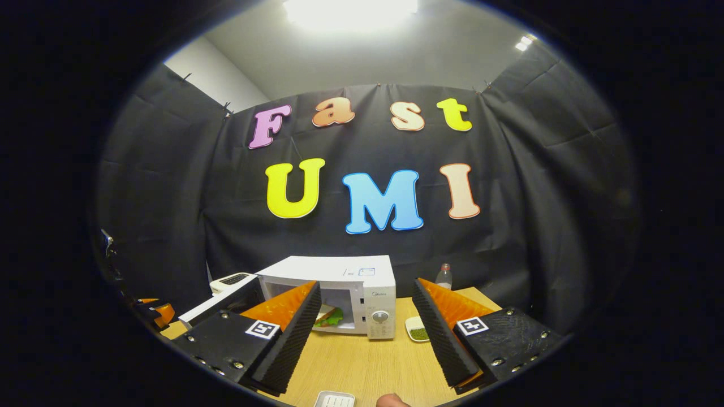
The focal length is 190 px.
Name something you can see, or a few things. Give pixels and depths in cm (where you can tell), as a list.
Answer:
- small dish (418, 329): 42.0 cm
- water bottle (444, 276)
- microwave (339, 270): 51.8 cm
- white tray (334, 399)

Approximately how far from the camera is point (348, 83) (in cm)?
191.4

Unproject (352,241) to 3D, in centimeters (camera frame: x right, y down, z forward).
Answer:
(-5.3, 17.1, 77.5)

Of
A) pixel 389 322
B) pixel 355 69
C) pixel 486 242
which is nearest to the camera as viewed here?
pixel 389 322

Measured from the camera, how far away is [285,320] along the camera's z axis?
0.079 meters

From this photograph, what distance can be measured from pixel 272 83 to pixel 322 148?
1998 mm

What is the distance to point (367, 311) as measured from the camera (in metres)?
0.392

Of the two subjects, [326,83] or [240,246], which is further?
[326,83]

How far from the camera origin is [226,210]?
0.804 meters

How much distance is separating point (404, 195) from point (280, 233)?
0.613m

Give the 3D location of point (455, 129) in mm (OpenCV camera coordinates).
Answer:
(494, -480, 807)

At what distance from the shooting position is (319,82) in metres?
1.838

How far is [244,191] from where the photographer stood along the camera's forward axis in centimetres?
81.5

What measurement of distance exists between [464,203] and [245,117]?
4.658ft

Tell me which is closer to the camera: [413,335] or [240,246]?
[413,335]

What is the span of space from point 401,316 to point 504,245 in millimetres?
625

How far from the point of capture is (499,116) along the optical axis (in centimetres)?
72.3

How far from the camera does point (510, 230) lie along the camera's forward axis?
68.4 cm
